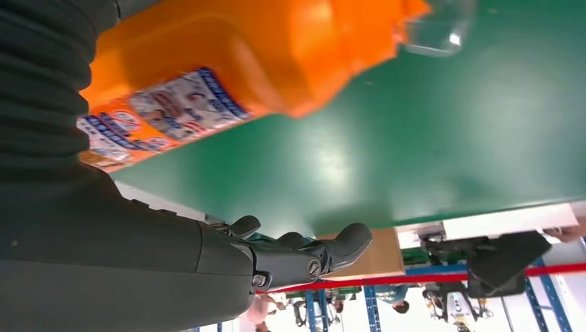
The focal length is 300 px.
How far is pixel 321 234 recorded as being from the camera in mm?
781

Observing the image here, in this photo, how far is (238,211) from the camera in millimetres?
577

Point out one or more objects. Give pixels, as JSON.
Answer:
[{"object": "bottle", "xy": [228, 62]}]

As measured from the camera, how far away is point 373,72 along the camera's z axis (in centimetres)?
25.4

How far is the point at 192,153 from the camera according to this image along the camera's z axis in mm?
362
